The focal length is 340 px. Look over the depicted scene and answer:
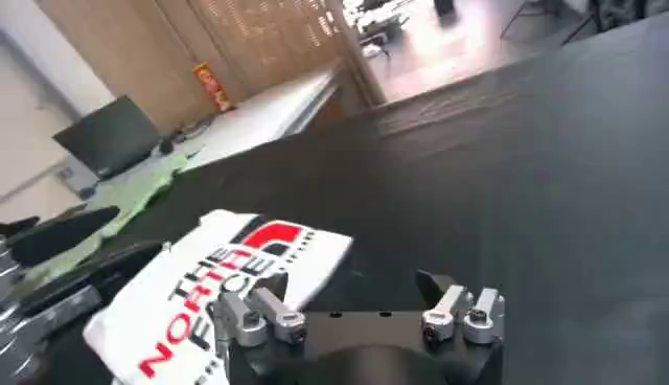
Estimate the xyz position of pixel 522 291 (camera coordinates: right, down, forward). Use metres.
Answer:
(0.124, 0.063, 0.226)

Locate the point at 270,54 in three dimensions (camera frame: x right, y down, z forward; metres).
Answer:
(-0.279, -0.588, 1.409)

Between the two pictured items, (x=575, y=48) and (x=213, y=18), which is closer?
(x=575, y=48)

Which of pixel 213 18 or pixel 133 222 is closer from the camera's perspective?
pixel 133 222

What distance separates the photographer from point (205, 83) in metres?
1.425

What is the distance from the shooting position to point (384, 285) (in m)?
0.290

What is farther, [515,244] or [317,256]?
[317,256]

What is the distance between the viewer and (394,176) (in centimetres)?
41.7

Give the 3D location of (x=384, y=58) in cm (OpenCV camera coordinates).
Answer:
(60.9, -179.7, 440.7)

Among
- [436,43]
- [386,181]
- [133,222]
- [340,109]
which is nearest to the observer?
[386,181]

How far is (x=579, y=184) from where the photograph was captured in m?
0.273

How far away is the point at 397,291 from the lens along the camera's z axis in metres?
0.278

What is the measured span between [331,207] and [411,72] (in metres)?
3.324

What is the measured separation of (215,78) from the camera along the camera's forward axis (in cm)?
143.6

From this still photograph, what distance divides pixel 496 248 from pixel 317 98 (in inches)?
33.85

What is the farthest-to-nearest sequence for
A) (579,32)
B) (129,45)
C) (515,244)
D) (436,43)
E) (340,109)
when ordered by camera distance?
(436,43) > (579,32) > (129,45) > (340,109) > (515,244)

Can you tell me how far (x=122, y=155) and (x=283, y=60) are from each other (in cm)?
79.5

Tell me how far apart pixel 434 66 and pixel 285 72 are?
2.264 meters

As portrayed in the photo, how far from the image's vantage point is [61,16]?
4.940ft

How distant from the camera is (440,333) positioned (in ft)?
0.419

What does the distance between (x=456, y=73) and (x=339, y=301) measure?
2.945 metres

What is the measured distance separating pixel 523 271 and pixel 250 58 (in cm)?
147.4

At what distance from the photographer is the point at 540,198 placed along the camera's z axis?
0.280 meters
